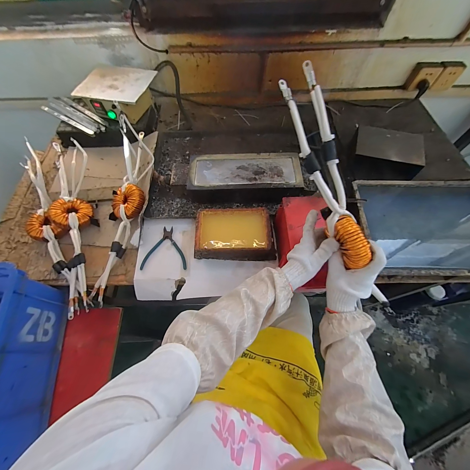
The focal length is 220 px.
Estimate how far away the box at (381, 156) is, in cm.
73.9
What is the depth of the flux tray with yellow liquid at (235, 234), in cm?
61.2
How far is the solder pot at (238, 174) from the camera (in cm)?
68.8
